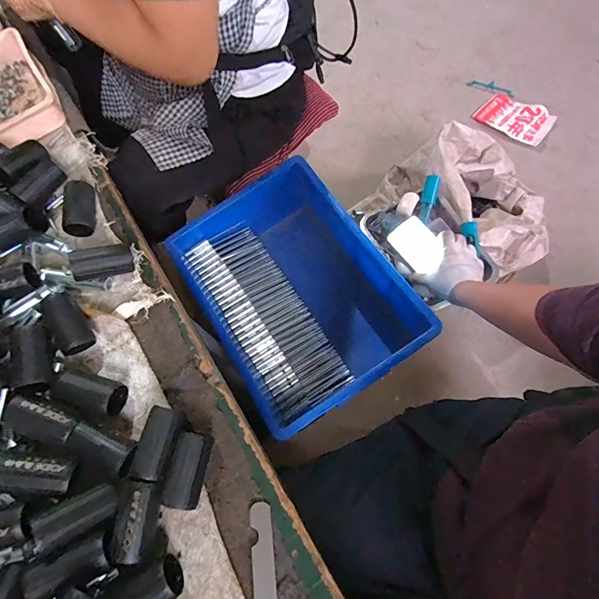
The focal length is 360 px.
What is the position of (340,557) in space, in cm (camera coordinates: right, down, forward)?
(5.5, 35.1, 49.2)

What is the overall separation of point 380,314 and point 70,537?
1.818ft

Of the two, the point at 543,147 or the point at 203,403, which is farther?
the point at 543,147

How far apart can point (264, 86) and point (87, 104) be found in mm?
430

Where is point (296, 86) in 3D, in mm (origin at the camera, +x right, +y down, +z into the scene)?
(-7, -454, 772)

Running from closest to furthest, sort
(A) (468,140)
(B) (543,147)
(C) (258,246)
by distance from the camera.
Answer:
(C) (258,246) < (A) (468,140) < (B) (543,147)

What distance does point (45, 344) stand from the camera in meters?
0.366

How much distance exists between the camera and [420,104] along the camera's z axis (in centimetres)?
128.3

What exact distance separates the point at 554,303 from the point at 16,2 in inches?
31.85

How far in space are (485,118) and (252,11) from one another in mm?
978

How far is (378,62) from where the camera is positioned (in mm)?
1457

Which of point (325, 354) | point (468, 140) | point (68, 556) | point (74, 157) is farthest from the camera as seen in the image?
point (468, 140)

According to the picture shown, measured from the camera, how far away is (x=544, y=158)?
1.164 metres

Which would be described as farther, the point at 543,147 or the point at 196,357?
the point at 543,147

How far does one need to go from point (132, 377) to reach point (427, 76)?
1.463 metres

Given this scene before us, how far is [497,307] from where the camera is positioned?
1.647ft

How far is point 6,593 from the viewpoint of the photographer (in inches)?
11.03

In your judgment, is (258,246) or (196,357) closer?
(196,357)

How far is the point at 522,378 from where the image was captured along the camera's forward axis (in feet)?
2.928

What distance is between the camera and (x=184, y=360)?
1.269ft

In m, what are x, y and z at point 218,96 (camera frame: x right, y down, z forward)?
(-0.152, -0.382, 0.683)

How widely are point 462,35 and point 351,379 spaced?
1.543 m

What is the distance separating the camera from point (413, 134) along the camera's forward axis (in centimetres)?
130.4
